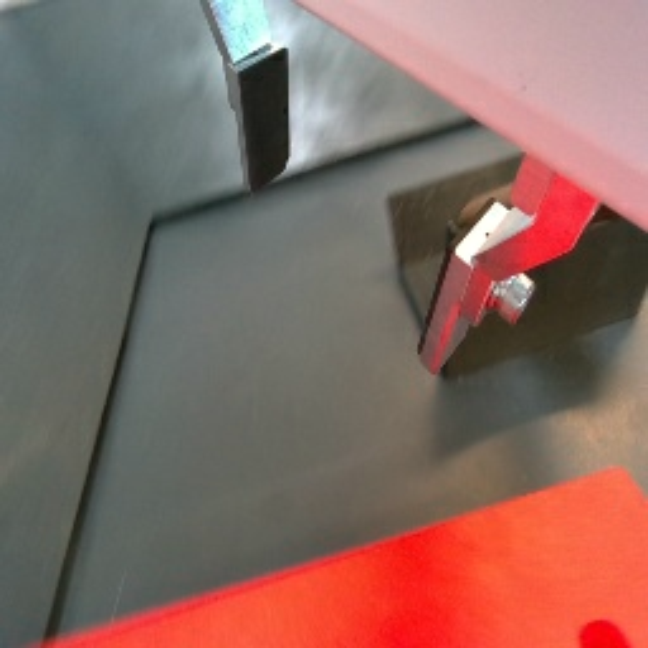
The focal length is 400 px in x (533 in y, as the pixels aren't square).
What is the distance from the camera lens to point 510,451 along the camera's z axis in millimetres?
196

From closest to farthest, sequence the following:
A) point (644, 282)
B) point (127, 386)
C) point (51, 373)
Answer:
point (644, 282), point (51, 373), point (127, 386)

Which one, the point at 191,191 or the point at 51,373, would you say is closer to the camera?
the point at 51,373

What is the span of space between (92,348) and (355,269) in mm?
190

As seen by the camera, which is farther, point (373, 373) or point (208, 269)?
point (208, 269)

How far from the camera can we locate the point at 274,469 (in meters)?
0.214

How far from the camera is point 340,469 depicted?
20.7 cm

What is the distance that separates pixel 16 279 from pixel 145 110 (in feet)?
0.650

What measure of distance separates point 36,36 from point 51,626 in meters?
0.421

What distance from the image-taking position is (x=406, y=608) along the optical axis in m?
0.119

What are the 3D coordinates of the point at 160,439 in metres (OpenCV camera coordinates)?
(-0.094, 0.051, 0.239)

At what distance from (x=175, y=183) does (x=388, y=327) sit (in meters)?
0.250

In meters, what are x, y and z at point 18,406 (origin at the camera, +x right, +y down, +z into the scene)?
(-0.164, 0.033, 0.216)

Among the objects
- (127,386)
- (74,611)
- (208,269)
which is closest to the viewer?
(74,611)

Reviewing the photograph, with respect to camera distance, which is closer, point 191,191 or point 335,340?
point 335,340

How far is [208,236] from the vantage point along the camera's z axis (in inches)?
14.35

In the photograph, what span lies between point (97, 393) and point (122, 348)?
47 millimetres

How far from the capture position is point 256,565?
18.5 centimetres

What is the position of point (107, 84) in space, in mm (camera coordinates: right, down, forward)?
(-210, -183, 394)

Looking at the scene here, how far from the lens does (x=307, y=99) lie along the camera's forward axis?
15.47 inches

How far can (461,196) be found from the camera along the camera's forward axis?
0.280m

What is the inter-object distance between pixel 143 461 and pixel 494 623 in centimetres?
19.4

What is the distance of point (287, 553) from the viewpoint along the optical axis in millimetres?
187
